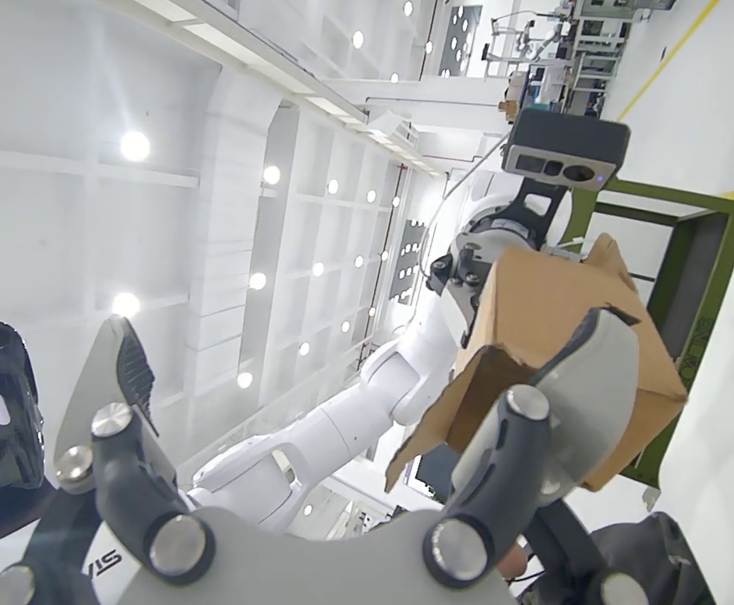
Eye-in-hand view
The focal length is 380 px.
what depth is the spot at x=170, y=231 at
4.33 m.
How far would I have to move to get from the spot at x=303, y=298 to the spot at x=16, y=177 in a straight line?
3.96 m.
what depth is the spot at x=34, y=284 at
3.41 m.
